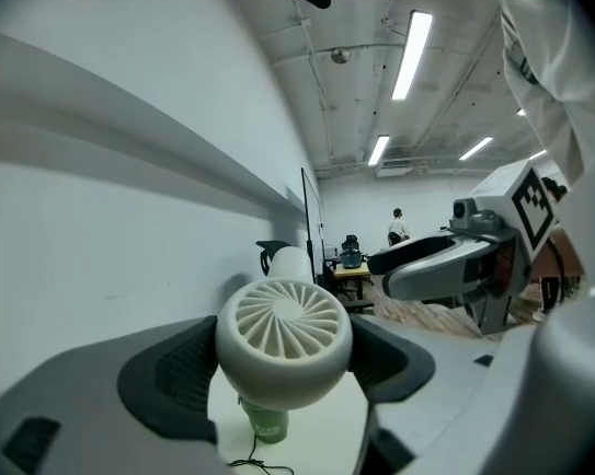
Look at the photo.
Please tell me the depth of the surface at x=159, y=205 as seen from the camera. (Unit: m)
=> 0.40
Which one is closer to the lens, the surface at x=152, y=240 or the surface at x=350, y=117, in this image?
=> surface at x=152, y=240
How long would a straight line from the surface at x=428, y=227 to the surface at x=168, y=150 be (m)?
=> 5.53
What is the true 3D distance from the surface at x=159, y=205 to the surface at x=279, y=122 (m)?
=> 1.40
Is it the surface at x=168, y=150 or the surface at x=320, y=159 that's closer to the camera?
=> surface at x=168, y=150
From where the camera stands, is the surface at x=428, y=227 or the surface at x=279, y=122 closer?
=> surface at x=279, y=122
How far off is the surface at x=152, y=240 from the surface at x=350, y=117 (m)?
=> 3.44
